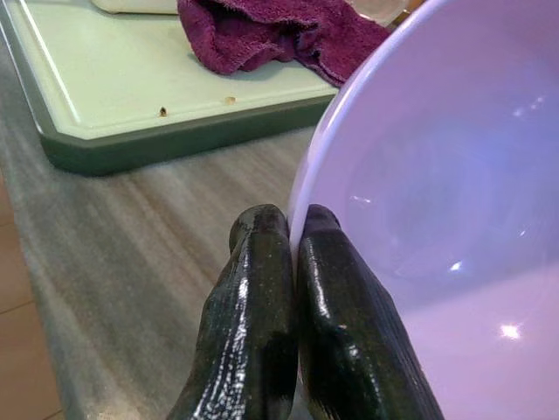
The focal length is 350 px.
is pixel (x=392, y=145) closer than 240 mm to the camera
Yep

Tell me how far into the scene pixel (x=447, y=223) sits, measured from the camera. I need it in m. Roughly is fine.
0.14 m

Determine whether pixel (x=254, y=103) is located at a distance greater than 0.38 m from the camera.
Nope

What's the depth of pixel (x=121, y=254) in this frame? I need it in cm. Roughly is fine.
18 cm

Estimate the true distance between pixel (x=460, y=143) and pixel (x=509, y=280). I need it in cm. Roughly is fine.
6 cm

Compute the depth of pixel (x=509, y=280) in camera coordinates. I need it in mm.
142 mm

